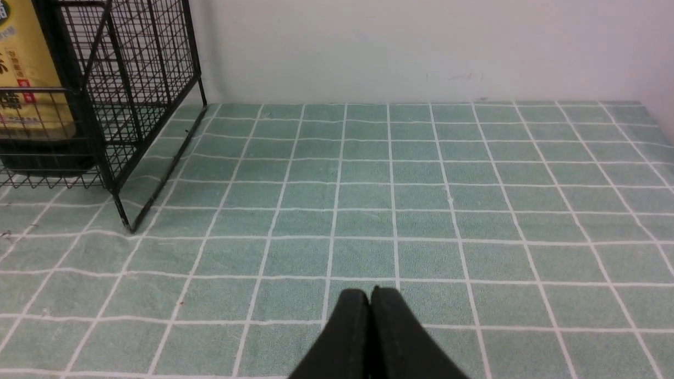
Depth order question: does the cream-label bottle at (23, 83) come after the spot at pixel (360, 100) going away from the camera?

nope

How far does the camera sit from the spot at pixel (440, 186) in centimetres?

about 44.2 centimeters

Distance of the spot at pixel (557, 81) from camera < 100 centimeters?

yep

